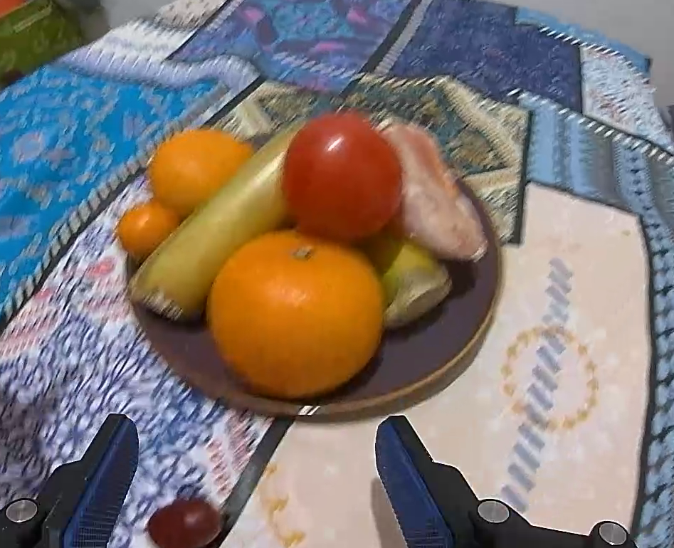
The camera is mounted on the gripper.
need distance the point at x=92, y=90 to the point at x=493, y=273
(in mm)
about 379 millimeters
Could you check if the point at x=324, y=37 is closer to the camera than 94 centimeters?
yep
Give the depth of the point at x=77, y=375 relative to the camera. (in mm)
about 178 millimeters
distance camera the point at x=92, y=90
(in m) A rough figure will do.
about 0.35 meters
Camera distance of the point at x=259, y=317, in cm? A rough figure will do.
about 15 centimeters
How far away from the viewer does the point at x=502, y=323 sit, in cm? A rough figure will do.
about 21 centimeters
